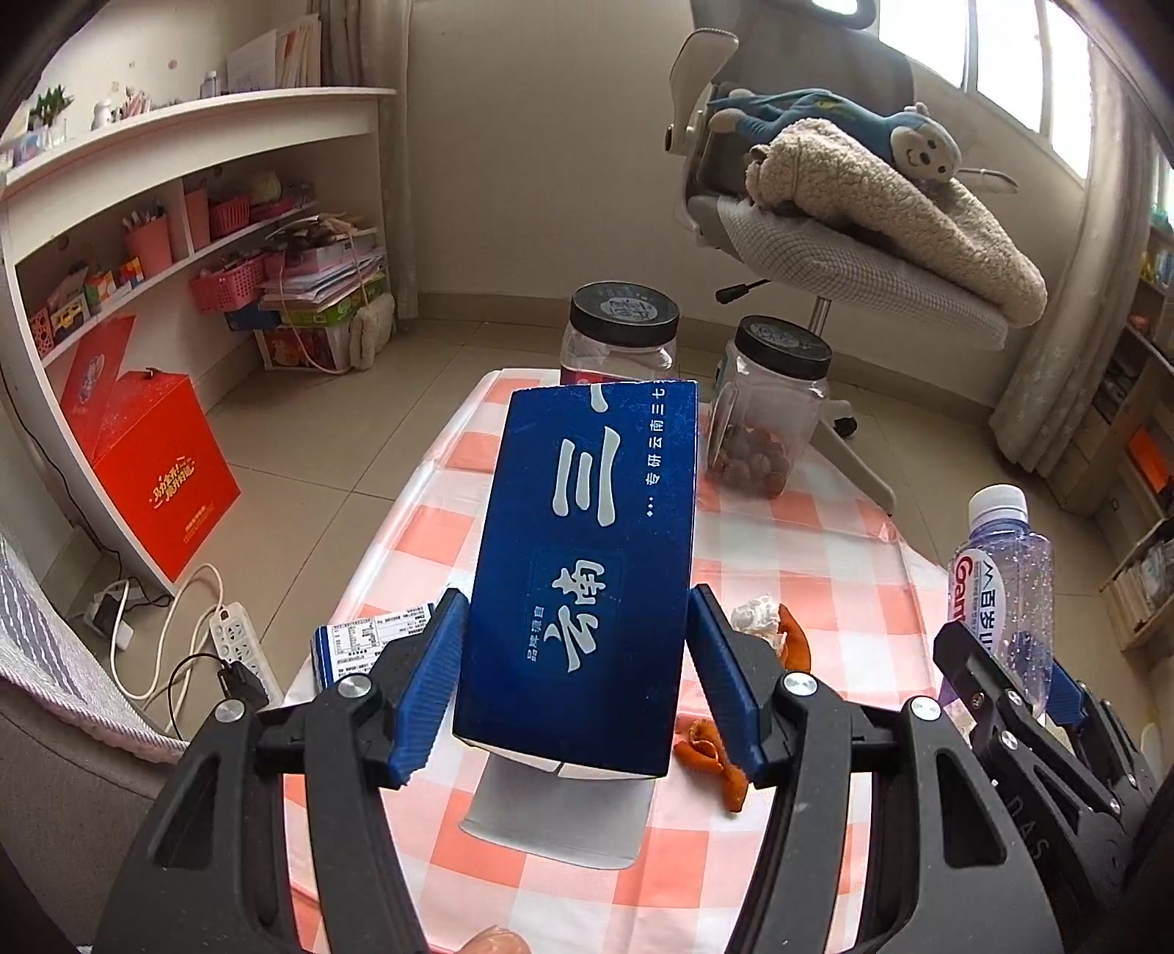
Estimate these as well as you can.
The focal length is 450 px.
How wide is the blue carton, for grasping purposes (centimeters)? 5.5
